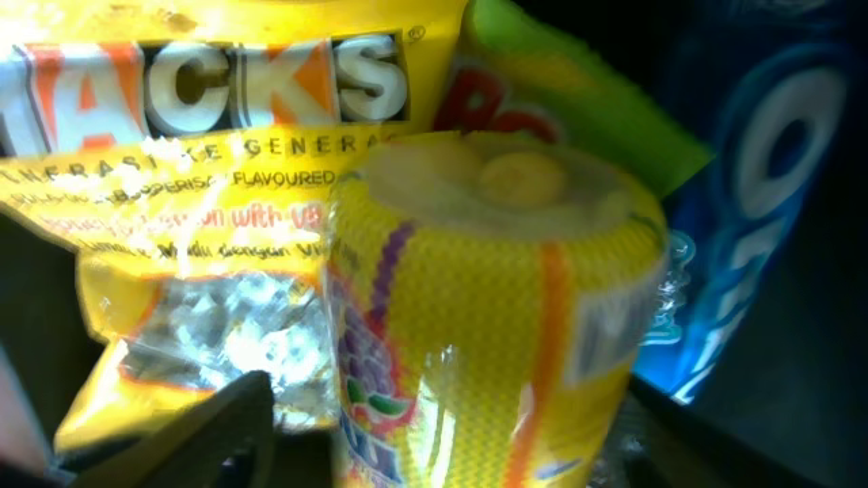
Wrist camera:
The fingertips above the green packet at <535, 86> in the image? no
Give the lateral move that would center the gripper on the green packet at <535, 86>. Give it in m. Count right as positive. 0.022
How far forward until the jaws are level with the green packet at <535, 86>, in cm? 2.4
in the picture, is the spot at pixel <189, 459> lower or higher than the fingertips lower
